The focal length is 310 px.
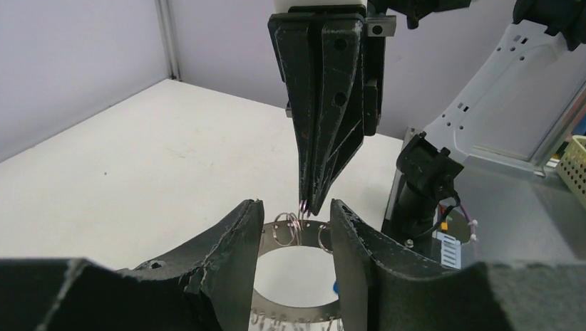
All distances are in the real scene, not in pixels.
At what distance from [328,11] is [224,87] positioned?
760 mm

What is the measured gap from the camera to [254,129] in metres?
0.726

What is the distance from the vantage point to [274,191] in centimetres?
57.5

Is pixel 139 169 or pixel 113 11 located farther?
pixel 113 11

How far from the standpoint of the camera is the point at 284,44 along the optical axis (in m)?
0.193

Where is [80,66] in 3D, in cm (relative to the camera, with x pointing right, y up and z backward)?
(-45.8, 21.3, -66.7)

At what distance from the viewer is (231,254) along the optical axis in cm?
8.7

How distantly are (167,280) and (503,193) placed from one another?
71.9 centimetres

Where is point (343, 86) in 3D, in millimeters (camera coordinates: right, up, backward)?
(32, 49, -194)

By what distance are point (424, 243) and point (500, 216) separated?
18.6 cm

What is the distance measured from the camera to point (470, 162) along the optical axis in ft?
2.272

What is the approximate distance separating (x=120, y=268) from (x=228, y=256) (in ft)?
1.424

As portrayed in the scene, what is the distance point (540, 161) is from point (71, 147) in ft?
3.311

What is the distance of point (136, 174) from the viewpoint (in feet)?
1.909

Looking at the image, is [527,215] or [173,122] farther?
[173,122]

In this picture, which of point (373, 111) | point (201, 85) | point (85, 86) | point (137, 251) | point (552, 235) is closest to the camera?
point (373, 111)

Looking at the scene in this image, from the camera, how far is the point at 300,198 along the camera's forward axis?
0.213 metres

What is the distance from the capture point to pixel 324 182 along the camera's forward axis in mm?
223

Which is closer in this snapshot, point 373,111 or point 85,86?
point 373,111

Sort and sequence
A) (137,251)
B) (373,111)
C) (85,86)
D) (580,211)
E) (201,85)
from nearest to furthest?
(373,111), (137,251), (580,211), (85,86), (201,85)

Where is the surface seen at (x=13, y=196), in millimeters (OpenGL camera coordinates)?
(-470, -53, -520)

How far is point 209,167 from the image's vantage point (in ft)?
2.003

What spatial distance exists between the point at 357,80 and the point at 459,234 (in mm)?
428
